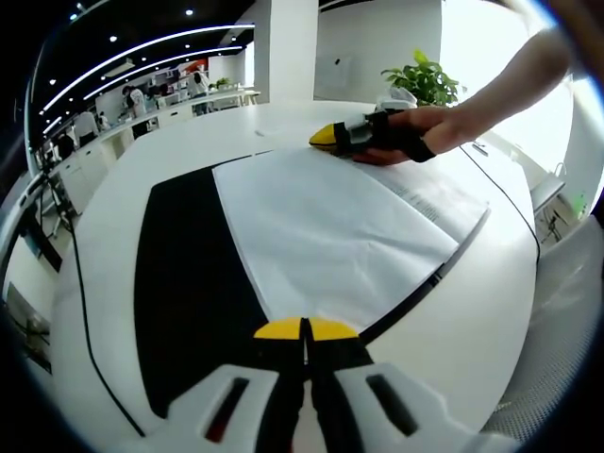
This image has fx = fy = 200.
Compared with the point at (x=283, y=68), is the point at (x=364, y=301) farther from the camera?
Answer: No.
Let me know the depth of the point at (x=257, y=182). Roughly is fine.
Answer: 25cm.
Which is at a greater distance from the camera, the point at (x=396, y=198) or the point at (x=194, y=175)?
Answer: The point at (x=194, y=175).
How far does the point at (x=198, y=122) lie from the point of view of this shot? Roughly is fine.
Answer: 62cm.
